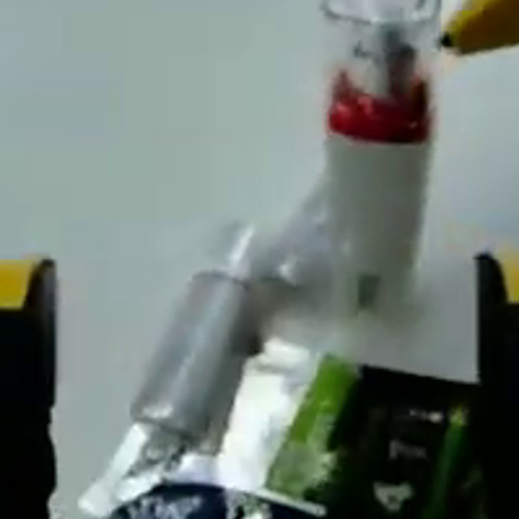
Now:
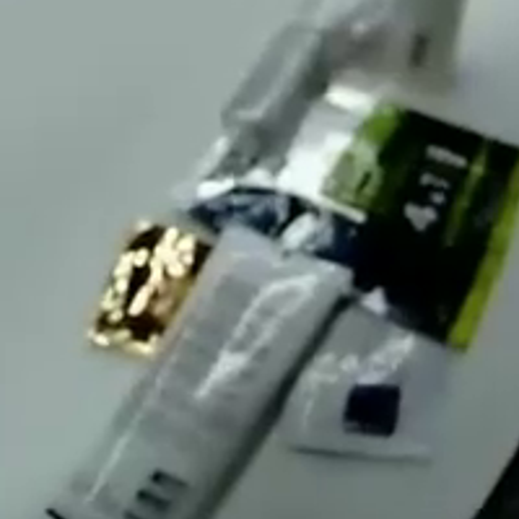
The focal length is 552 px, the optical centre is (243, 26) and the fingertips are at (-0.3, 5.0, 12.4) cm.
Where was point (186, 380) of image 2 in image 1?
out of view
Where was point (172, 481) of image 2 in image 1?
out of view
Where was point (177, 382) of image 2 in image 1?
out of view
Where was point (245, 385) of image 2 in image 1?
out of view
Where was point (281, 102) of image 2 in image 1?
[203, 379]
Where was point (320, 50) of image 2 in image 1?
[245, 303]
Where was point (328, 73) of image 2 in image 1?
[259, 326]
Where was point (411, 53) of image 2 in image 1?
[358, 294]
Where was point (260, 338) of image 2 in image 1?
out of view
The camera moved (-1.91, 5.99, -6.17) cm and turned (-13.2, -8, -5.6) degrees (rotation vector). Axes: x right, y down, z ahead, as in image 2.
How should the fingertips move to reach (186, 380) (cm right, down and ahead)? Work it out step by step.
In image 1: out of view, so can't triangulate
Estimated depth ≈ 17.5 cm
Right of the camera ≈ -2.1 cm
Down from the camera ≈ 13.2 cm
Offset = (right, down, depth) − fingertips = (-2.1, 13.2, 17.5) − (-0.3, 5.0, 12.4) = (-1.8, 8.2, 5.1) cm
Would the fingertips close on that exact spot? no
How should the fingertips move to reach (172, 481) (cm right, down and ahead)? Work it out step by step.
In image 1: out of view, so can't triangulate
Estimated depth ≈ 14.2 cm
Right of the camera ≈ -2.5 cm
Down from the camera ≈ 15.8 cm
Offset = (right, down, depth) − fingertips = (-2.5, 15.8, 14.2) − (-0.3, 5.0, 12.4) = (-2.2, 10.8, 1.8) cm
Would the fingertips close on that exact spot? no
